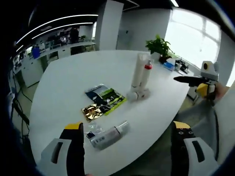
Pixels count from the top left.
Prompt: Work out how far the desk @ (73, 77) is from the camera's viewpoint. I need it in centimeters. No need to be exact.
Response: 39

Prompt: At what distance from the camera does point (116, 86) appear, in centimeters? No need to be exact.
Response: 38

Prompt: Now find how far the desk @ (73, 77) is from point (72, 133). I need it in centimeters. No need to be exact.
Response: 44

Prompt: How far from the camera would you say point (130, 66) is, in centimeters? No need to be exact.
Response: 63

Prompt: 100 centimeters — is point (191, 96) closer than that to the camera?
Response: no

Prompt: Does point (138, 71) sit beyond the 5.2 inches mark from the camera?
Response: yes

